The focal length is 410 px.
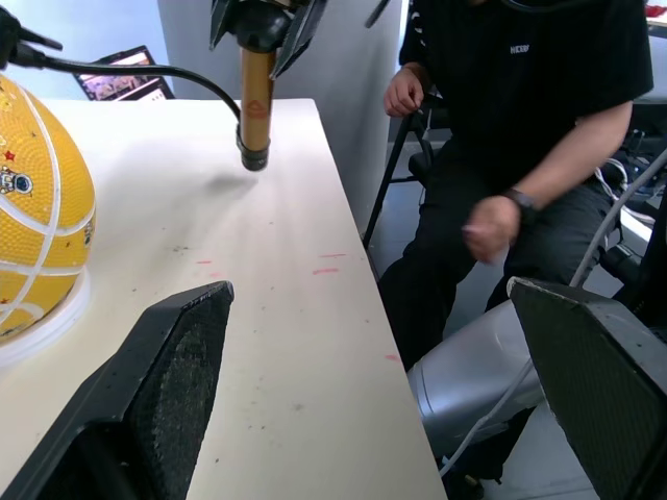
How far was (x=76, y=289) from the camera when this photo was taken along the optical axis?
0.274m

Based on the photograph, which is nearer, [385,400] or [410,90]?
[385,400]

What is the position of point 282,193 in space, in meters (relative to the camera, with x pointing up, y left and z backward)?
(0.055, 0.051, -0.416)

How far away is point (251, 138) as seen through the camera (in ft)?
1.282

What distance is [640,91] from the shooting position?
2.418 feet

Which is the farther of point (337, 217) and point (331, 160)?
point (331, 160)

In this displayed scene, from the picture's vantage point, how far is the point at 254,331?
0.858 feet

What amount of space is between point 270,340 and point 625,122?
846mm

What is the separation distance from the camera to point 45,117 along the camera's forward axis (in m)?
0.230

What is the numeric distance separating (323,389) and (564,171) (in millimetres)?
738

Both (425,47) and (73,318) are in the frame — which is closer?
(73,318)

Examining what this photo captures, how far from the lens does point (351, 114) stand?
3.121 feet

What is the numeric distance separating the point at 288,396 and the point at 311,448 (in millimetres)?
32

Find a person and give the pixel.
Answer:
[520, 156]

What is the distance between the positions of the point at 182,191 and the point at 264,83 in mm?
143

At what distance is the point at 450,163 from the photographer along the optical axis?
0.915 meters

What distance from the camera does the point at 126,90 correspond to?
851mm

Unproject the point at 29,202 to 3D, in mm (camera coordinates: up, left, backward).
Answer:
(22, 147, -196)
